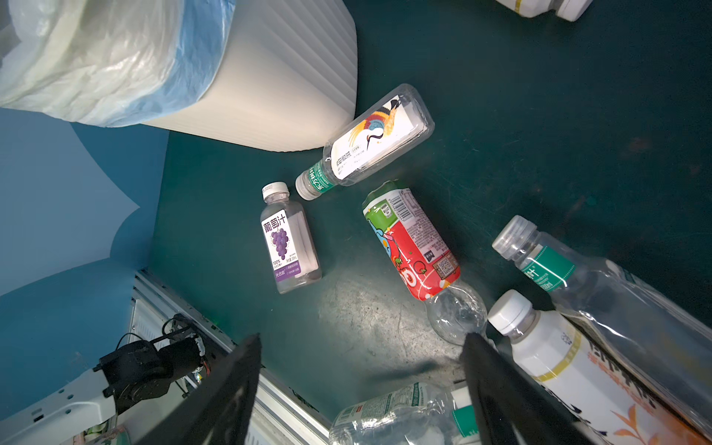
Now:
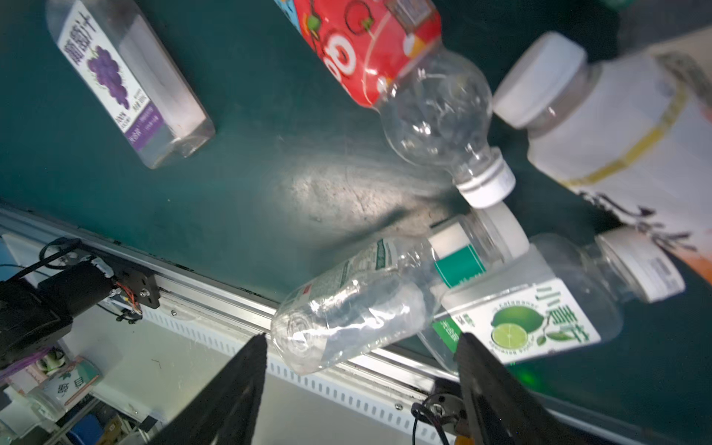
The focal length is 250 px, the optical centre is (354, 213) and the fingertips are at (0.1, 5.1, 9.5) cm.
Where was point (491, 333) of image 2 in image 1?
out of view
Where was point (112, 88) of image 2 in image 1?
[279, 247]
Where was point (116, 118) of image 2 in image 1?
[273, 262]
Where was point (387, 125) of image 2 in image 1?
[428, 312]
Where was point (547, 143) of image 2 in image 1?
[519, 348]
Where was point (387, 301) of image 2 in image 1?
[419, 436]
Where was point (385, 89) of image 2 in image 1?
[430, 298]
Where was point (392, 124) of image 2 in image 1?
[431, 313]
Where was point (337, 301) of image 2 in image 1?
[382, 423]
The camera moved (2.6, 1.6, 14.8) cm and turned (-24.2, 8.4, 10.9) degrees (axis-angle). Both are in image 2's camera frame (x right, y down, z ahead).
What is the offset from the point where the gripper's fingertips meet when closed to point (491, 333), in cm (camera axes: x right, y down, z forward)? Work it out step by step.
Match in image 1: out of view, so can't triangulate
Depth: about 18.9 cm
Right of the camera: about 10.3 cm
Down from the camera: about 8.5 cm
Offset = (right, down, depth) - fingertips = (10.3, 8.5, 18.9) - (0.1, 5.1, 9.5) = (10.2, 3.4, 9.4) cm
Between the fingers? no
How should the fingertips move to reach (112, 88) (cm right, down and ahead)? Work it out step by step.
Match in image 1: (279, 247)
Lens distortion: small
Without the rotation = (279, 247) rotated by (24.2, -8.4, -10.9) degrees = (233, 157)
Disparity in x = 233 - 112 = 121 px
Pixels from centre = 233 - 354 = -121 px
Depth = (focal length * move right - pixels from centre * move ahead) / disparity = (250 * 2.6 - (-121) * 14.8) / 121 = (650 - (-1790.8)) / 121 = 2440.8 / 121 = 20.2 cm
Right of the camera: about -19.7 cm
Down from the camera: about -9.4 cm
Offset = (right, down, depth) - fingertips = (-19.7, -9.4, 20.2) - (0.1, 5.1, 9.5) = (-19.8, -14.5, 10.7) cm
Between the fingers? no
